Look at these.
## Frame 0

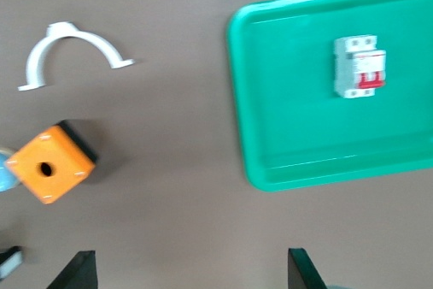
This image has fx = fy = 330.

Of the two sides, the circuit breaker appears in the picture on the right.
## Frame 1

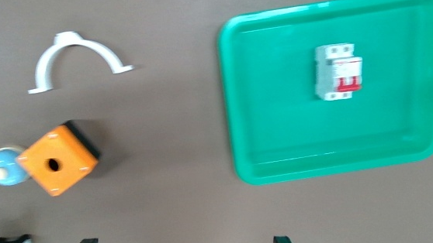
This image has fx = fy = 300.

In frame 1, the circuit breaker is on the right.
